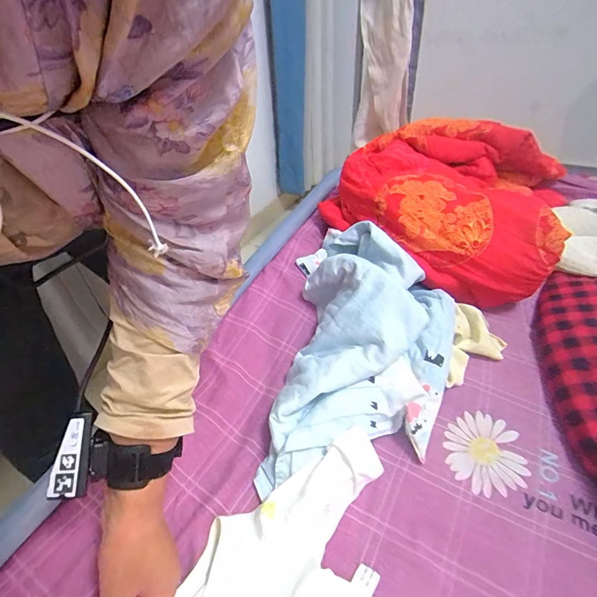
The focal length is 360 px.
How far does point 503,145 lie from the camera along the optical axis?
755 mm

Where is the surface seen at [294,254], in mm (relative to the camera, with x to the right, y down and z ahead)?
(-8, -91, 734)

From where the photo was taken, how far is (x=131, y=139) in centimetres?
22.1

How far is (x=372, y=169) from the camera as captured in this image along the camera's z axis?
0.740 m

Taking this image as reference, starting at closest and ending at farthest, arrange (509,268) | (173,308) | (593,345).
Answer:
1. (173,308)
2. (593,345)
3. (509,268)

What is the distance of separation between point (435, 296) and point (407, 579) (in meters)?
0.373

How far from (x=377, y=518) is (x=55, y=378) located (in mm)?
486

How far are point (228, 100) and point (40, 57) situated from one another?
97mm

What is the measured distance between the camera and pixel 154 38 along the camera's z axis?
176 mm

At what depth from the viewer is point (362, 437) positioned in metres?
0.424

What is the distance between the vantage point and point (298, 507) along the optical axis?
1.295 feet

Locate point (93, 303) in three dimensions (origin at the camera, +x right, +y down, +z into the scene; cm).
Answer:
(-61.1, 1.4, 106.2)

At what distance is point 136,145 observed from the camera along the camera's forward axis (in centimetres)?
22.4

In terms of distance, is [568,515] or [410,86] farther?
[410,86]

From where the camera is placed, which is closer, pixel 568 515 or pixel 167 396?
pixel 167 396

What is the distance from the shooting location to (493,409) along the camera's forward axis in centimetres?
48.6

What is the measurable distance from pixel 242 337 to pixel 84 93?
428mm

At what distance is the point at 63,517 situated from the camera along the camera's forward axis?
0.388 metres

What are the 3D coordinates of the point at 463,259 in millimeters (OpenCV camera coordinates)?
(269, -64, 580)

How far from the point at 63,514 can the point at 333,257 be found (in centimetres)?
47.8

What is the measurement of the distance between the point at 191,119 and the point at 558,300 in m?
0.618

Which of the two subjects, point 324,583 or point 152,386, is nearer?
point 152,386

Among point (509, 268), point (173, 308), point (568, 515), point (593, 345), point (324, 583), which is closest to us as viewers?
point (173, 308)
